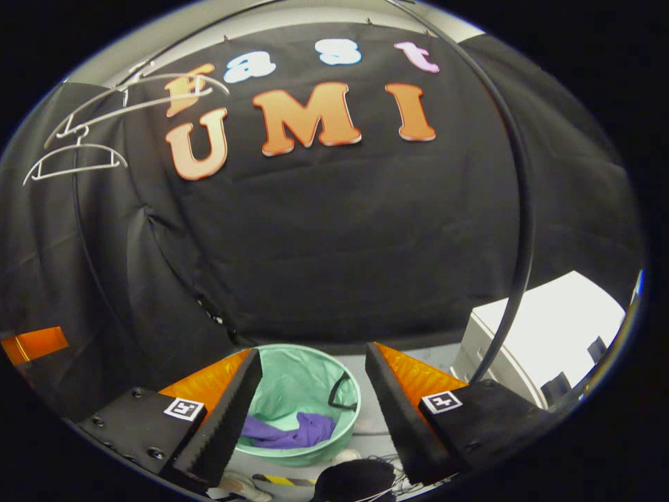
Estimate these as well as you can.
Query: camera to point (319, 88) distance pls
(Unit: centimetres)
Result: About 65.9cm.
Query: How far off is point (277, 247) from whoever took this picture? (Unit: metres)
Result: Roughly 0.903m from the viewpoint.
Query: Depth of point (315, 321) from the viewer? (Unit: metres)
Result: Depth: 1.059m.
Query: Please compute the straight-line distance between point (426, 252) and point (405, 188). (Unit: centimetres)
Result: The distance is about 31.6cm.
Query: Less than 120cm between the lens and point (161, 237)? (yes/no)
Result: yes
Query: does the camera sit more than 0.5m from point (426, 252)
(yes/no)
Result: yes
